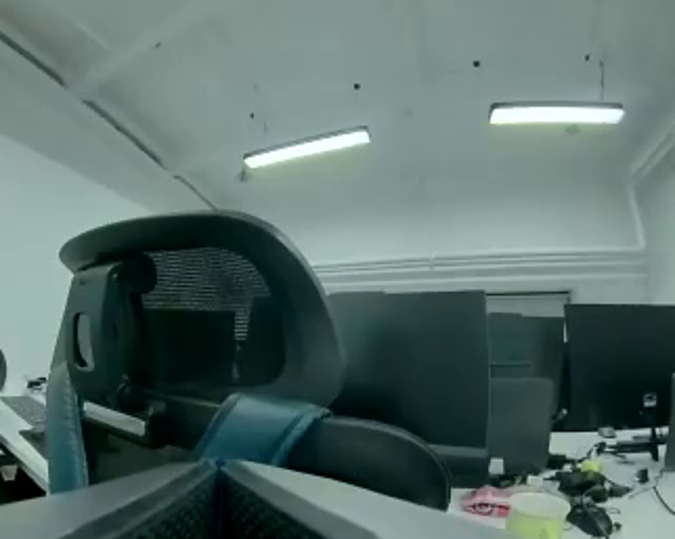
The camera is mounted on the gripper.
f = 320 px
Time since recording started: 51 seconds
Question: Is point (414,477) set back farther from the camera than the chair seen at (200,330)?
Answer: No

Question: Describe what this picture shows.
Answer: An office with a black mesh-backed chair in front, computer monitors and cluttered desks behind it, and a white ceiling overhead.

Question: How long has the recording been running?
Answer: 51 seconds

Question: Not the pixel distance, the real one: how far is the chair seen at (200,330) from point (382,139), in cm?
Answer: About 332 cm

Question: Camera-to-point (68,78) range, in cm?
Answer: About 183 cm

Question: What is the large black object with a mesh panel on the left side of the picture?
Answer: An office chair with a headrest

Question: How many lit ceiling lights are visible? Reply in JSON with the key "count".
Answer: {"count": 2}

